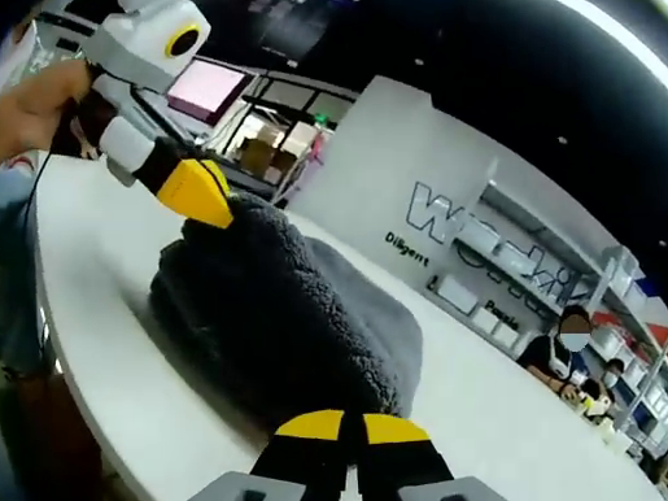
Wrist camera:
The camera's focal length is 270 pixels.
**Question:** What's the depth to the monitor at column 209, row 90?
**Answer:** 716mm

**Question:** Which lies at the greater depth: pixel column 225, row 431 or pixel column 453, row 120?
**Answer:** pixel column 453, row 120

**Question:** Please report the distance between the lens and the towel at column 305, row 305.
**Answer:** 122mm

**Question:** How far does the camera sit from pixel column 394, row 265?
**Answer:** 2843mm

**Question:** In three-dimensional space, how far apart are the towel at column 305, row 305 and the monitor at column 209, row 90?
**Answer:** 904mm

**Question:** distance from pixel column 394, row 265 to pixel column 532, row 305?
**Answer:** 1603mm

**Question:** Looking at this photo, what's the depth of pixel column 204, row 425?
**Answer:** 100mm

